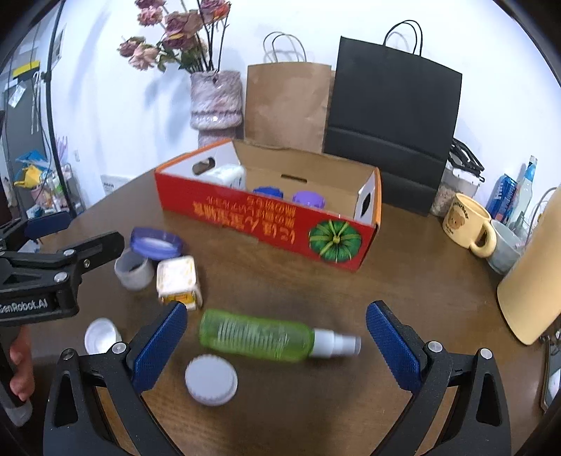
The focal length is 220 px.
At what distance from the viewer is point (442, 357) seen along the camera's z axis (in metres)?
0.053

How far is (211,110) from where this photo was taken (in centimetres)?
40.2

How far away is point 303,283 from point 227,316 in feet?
0.323

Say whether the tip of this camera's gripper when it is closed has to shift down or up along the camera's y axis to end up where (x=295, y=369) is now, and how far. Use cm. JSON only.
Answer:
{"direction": "down", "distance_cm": 7.0}

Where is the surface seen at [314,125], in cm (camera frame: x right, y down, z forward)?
(7.8, -23.7, 40.4)

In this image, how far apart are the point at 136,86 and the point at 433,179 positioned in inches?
37.84

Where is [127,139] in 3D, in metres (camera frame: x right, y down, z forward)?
(-0.632, -0.417, 0.675)

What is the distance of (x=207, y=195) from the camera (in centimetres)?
26.4

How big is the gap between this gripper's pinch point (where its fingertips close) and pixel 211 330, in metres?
0.062

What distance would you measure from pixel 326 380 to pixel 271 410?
0.051 m

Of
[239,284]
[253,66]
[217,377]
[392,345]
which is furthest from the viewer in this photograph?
[253,66]

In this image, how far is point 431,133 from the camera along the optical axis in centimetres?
29.0

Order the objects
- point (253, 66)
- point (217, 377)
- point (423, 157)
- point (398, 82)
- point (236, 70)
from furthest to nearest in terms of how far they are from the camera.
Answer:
point (236, 70)
point (253, 66)
point (423, 157)
point (398, 82)
point (217, 377)

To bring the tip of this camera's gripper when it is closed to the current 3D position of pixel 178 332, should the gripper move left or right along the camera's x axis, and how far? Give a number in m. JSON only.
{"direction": "left", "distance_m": 0.050}

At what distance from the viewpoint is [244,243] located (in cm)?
27.2

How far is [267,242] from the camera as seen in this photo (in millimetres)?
271

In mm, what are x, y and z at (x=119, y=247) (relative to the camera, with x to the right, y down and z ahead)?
(-107, 7, 118)

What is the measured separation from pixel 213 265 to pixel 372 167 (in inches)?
12.74

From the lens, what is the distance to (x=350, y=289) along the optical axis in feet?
0.730

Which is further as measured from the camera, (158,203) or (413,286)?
(158,203)

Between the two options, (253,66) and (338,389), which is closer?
(338,389)

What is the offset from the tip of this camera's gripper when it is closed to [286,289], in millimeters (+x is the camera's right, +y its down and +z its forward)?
(8, 17, 90)

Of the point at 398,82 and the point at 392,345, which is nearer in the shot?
the point at 392,345

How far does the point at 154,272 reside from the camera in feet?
0.709

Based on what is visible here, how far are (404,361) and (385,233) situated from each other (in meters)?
0.286

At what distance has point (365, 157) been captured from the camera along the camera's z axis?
36.9cm

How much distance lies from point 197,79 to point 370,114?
371mm
